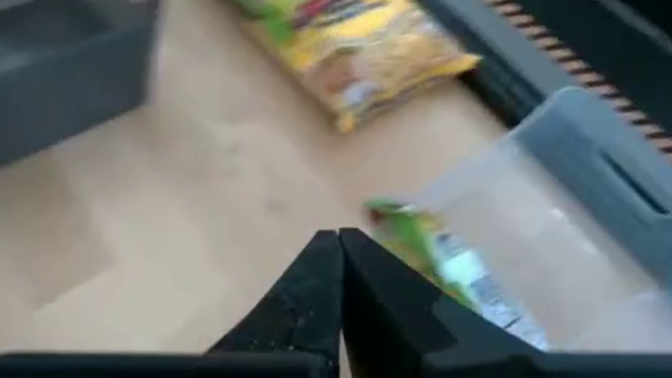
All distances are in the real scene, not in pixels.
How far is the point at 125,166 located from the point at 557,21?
2.031 meters

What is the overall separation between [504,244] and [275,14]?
22.8cm

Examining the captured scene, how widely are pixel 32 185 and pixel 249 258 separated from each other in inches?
5.43

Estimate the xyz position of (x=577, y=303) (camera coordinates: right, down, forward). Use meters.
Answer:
(0.158, 0.076, 0.356)

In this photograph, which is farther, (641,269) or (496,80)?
(496,80)

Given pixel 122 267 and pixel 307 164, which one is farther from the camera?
pixel 307 164

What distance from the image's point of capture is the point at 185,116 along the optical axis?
13.37 inches

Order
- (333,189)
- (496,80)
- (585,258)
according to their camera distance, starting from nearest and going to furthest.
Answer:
(333,189)
(585,258)
(496,80)

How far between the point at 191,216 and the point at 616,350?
0.931 ft

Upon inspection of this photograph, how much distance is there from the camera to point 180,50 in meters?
0.365

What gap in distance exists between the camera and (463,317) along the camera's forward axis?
0.228 feet

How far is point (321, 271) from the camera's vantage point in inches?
3.28

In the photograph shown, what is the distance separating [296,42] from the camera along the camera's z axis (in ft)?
1.206

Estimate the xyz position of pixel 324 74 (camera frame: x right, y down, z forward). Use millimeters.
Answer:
(-9, -82, 359)

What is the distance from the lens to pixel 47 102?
0.871 ft

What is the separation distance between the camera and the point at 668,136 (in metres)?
1.803

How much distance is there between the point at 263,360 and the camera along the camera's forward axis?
35 mm
